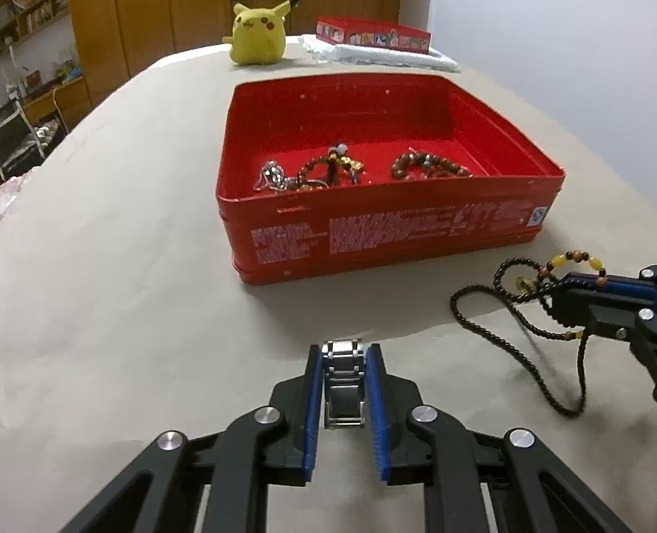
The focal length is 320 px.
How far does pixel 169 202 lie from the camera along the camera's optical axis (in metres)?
0.27

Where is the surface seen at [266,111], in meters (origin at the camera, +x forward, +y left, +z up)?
(0.326, 0.071, 0.175)

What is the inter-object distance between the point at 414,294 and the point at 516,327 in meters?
0.07

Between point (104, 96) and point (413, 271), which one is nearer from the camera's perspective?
point (413, 271)

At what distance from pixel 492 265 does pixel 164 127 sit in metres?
0.44

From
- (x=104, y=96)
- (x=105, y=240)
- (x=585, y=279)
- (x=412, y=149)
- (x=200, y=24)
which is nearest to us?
(x=585, y=279)

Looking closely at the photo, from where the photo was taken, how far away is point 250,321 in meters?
0.19

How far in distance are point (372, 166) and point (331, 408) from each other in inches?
9.61

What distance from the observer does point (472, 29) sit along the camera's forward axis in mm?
1279

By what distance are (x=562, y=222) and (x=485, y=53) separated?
5.204 ft

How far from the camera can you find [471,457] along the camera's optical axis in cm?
5.9

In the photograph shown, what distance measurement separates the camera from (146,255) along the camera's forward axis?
0.732 feet

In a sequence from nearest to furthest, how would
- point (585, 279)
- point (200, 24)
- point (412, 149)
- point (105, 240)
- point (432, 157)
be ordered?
point (585, 279) → point (105, 240) → point (432, 157) → point (412, 149) → point (200, 24)

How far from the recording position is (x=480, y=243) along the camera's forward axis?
0.718 ft

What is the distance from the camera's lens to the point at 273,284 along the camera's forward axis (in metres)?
0.20

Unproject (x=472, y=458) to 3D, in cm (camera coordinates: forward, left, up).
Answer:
(5.9, -3.3, -4.5)

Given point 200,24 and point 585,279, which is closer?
point 585,279

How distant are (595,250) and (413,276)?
0.20 m

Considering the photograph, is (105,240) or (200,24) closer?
(105,240)

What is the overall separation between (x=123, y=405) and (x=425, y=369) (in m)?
0.18

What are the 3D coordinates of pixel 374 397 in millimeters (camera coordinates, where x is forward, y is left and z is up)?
(92, -14, -40)

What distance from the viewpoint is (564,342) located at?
169 millimetres

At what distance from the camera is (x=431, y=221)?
0.19m
